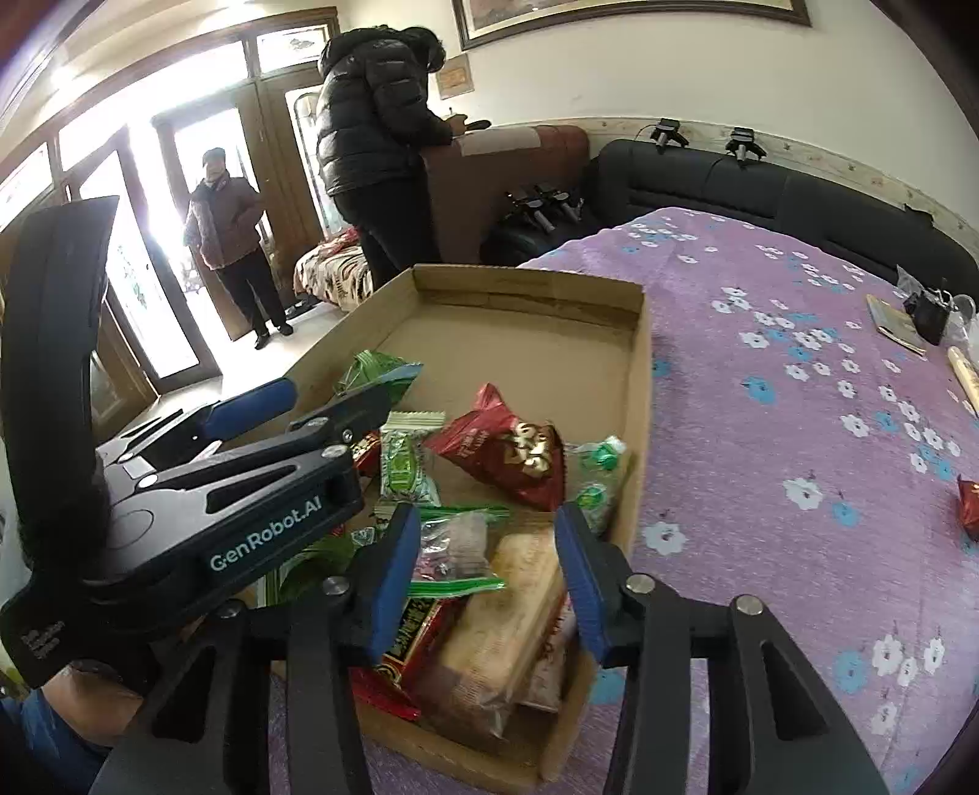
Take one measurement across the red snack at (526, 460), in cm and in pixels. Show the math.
Physical size ≈ 5.8 cm
Edges: (462, 417), (564, 486)
Apparent size = sqrt((564 - 462)^2 + (486 - 417)^2) = 123 px
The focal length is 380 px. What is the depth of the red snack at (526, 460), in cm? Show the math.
Distance from the camera = focal length * physical size / apparent size = 380 * 5.8 / 123 = 17.9 cm
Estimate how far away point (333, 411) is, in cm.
12.6
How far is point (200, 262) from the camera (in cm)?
190.2
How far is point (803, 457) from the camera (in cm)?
16.6
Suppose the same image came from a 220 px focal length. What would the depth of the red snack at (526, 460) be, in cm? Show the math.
Distance from the camera = focal length * physical size / apparent size = 220 * 5.8 / 123 = 10.4 cm
